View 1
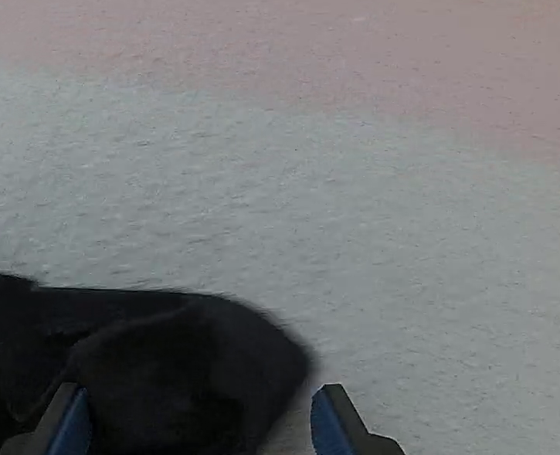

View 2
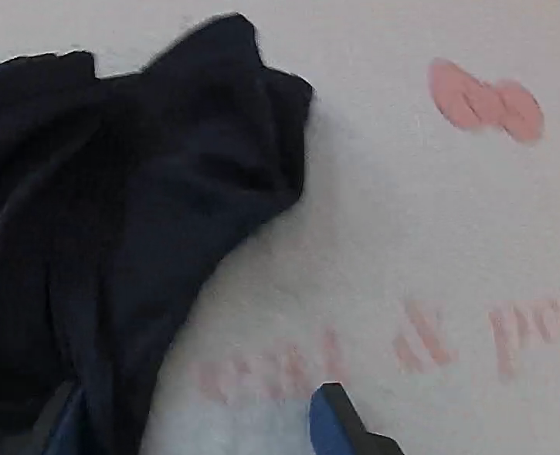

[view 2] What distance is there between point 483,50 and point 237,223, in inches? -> approximately 7 in
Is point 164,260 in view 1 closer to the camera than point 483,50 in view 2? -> yep
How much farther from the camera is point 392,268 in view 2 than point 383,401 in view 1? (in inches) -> 2 in
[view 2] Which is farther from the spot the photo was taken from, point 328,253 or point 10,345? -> point 328,253
